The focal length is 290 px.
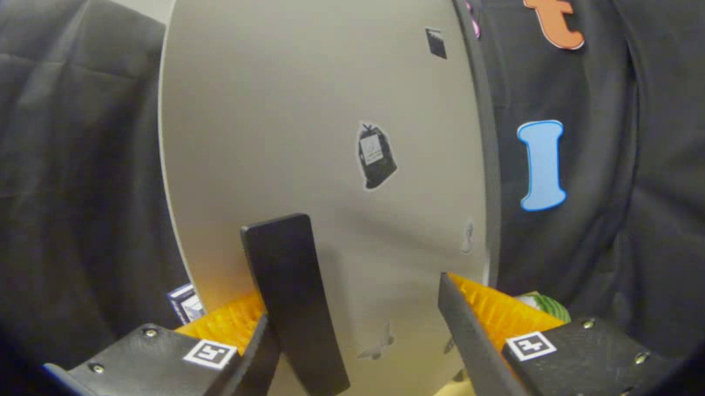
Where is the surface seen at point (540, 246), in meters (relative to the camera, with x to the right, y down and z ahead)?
(0.569, 0.189, 0.730)

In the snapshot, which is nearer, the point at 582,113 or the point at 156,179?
the point at 582,113

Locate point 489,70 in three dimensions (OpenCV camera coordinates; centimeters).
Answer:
(37.0, -38.9, 63.6)

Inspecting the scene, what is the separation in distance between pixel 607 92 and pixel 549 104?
0.764 feet

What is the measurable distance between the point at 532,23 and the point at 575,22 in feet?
0.570

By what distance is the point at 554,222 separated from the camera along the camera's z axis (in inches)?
27.50

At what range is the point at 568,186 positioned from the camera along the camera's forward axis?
65.9 centimetres

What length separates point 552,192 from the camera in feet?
2.226

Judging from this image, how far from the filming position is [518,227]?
0.735 m

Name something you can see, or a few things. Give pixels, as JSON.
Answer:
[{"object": "cabinet door", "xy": [319, 106]}]

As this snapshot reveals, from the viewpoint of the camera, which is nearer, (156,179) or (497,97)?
(497,97)

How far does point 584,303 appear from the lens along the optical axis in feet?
2.426

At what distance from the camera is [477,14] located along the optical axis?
59.1 cm

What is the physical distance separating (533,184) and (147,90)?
1.299 m

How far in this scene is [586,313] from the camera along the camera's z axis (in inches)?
29.27

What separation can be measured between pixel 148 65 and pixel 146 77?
2.06 inches

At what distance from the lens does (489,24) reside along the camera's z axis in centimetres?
59.2
